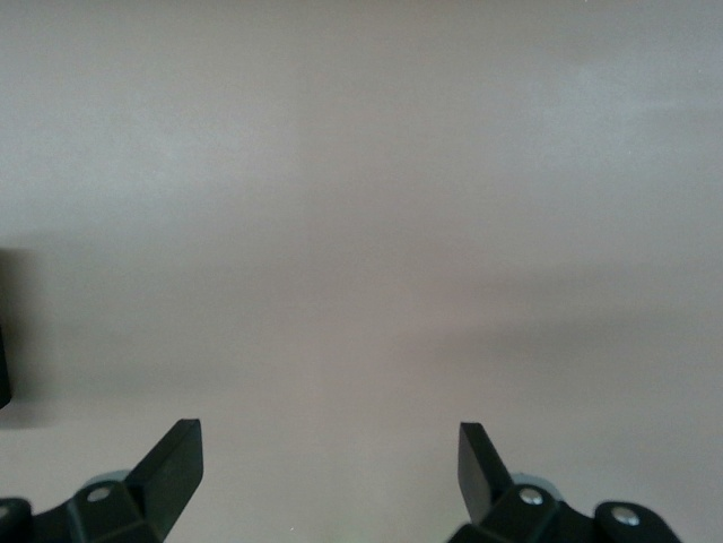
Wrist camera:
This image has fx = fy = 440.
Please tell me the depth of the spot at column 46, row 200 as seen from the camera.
55.4 cm
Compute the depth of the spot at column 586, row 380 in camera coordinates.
61.2 cm
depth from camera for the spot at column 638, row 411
62.1 cm
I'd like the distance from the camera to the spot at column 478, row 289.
58.5 cm
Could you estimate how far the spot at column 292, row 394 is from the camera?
60.6 cm
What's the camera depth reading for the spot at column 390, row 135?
54.8 cm
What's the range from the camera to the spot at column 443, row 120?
54.6 cm
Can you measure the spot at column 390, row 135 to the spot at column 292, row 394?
37.0 cm
